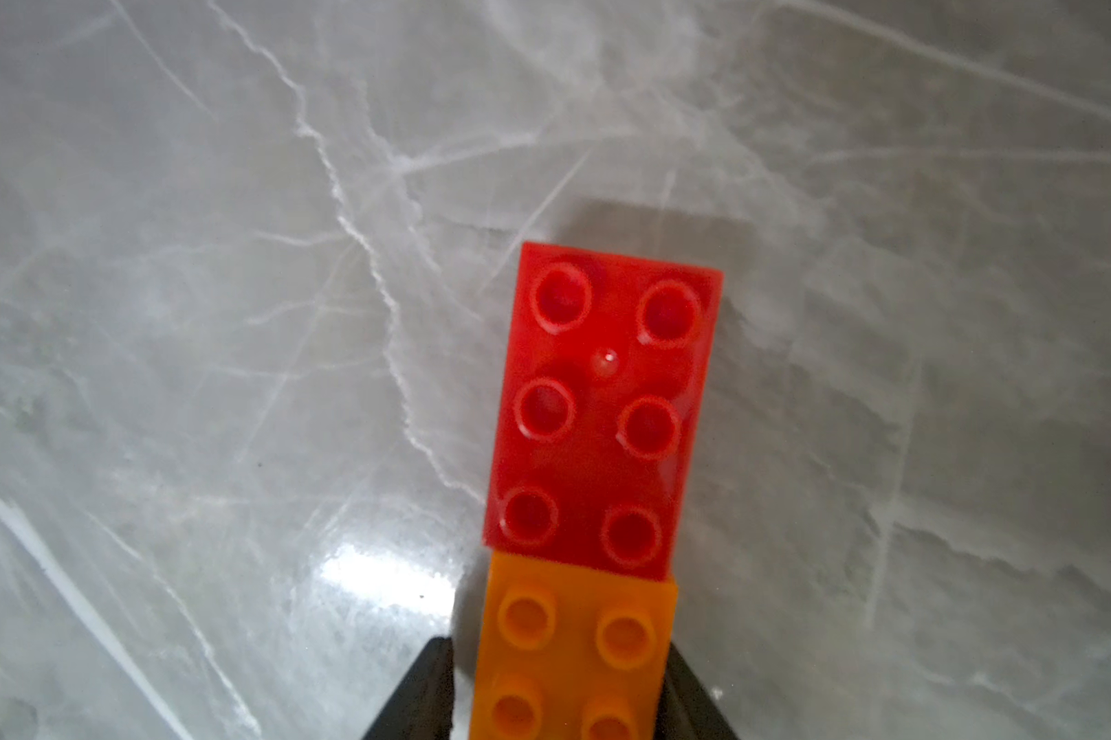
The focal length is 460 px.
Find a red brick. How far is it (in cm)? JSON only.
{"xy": [606, 411], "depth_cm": 7.3}
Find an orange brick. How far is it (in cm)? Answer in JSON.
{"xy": [570, 705], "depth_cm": 7.9}
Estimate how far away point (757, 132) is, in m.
0.086
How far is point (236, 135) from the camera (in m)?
0.095
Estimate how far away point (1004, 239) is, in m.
0.085
